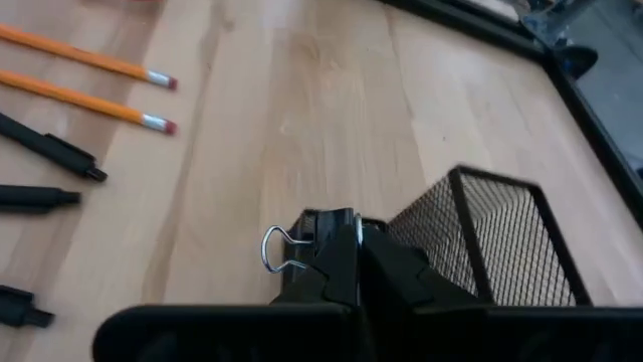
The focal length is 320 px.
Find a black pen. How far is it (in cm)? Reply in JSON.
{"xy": [23, 199], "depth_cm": 15.9}
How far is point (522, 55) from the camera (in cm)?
50.4
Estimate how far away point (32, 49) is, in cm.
20.6
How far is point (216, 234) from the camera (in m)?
0.190
